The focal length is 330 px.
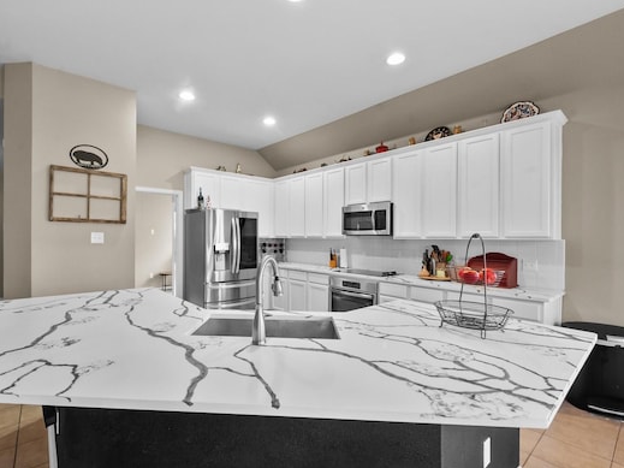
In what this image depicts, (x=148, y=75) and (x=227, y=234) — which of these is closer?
(x=148, y=75)

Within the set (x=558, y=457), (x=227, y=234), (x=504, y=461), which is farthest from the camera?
(x=227, y=234)

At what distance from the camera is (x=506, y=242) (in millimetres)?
3417

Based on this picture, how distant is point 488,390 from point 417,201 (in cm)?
306

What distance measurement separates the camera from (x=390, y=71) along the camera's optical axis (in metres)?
3.23

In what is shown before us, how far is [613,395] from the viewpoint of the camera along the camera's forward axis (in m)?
2.63

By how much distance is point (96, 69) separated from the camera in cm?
299

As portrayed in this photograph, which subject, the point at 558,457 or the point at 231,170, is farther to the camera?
the point at 231,170

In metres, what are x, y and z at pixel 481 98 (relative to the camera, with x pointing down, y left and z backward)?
(-1.33, -1.64, -3.43)

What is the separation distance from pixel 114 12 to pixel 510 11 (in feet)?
9.05

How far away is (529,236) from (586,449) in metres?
1.54

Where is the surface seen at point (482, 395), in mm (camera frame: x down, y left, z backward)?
(403, -421, -869)

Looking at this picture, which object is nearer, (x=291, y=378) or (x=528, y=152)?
(x=291, y=378)

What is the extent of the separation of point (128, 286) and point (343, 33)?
10.5 ft

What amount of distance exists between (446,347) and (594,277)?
2531mm

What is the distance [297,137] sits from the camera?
5.13 metres

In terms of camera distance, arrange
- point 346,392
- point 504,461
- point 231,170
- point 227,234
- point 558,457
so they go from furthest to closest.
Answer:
point 231,170 > point 227,234 > point 558,457 > point 504,461 > point 346,392

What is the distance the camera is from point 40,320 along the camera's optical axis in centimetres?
146

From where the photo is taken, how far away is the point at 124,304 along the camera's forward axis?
1825 millimetres

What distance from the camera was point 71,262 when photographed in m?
3.05

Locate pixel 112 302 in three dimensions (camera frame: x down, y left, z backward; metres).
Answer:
(0.41, 1.19, -1.87)

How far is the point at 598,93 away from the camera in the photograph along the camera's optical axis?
296 centimetres

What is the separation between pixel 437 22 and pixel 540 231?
6.12 ft
